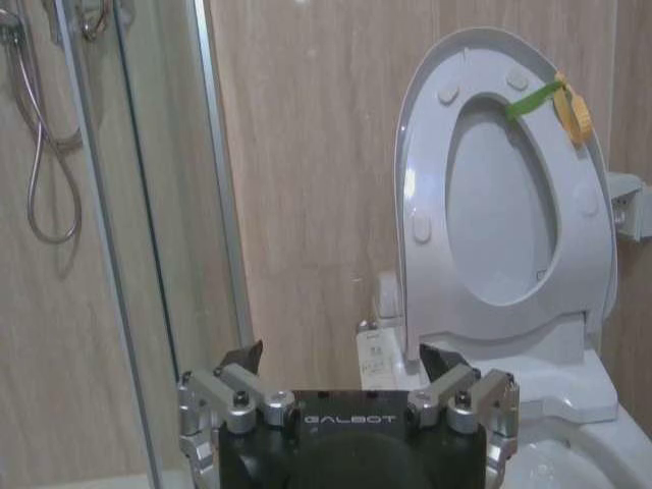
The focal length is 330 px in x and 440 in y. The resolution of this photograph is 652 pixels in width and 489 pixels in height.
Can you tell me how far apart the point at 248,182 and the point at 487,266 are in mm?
634

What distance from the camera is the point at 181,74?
32.42 inches

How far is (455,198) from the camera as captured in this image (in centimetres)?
65.5

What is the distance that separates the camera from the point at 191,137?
837 mm

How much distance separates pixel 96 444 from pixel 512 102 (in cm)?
126.6

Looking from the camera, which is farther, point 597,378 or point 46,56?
point 46,56

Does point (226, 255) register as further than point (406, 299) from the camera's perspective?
Yes

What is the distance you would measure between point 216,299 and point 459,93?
0.671 m

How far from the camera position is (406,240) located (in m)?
0.600

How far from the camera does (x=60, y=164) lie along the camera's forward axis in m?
0.885

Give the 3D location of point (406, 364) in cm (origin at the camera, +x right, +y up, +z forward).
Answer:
(15.5, -16.9, 64.3)

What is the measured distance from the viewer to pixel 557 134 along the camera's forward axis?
2.000 ft

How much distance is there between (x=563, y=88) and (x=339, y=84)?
20.02 inches

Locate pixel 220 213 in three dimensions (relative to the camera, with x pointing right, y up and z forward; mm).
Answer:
(-289, 71, 900)

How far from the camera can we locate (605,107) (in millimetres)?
837

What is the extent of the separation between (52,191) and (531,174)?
1175mm

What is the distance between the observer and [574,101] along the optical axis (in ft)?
1.981

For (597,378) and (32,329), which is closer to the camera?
(597,378)

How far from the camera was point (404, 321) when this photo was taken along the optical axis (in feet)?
2.036

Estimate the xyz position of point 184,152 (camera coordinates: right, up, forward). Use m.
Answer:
(-0.338, 0.172, 0.791)

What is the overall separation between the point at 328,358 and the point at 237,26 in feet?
2.374
